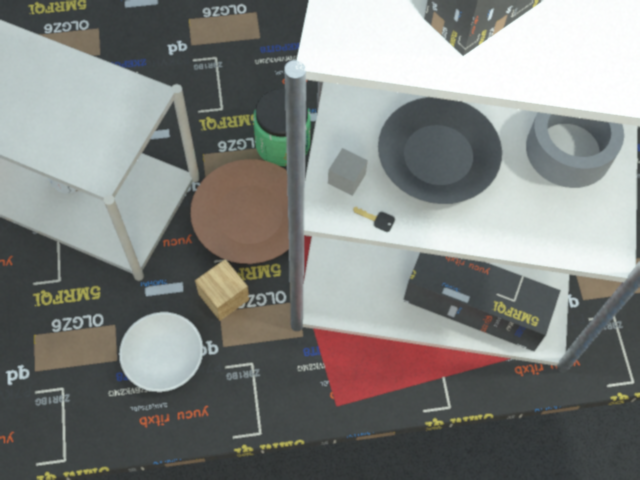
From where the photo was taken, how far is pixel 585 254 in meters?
1.105

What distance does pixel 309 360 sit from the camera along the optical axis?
1.391 m

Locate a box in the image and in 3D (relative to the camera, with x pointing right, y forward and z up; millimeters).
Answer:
[483,298], at (233, 1344, -83)

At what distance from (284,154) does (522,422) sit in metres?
1.136

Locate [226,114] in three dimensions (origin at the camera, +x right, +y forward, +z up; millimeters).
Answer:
(-156, 1569, 209)

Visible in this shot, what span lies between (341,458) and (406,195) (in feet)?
4.128

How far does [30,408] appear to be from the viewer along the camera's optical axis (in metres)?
1.352

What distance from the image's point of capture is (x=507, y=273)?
136.1cm

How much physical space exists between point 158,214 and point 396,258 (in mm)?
377

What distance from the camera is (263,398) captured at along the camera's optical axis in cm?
136.5

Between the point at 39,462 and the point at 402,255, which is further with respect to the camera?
the point at 402,255

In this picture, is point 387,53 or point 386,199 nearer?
point 387,53

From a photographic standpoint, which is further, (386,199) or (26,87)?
(26,87)

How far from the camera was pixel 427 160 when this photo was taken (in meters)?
1.150

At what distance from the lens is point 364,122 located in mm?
1177

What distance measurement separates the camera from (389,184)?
3.740ft

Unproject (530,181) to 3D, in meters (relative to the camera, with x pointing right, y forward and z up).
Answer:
(0.256, 1.146, 0.071)

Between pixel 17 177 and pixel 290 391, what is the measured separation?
55.6 cm
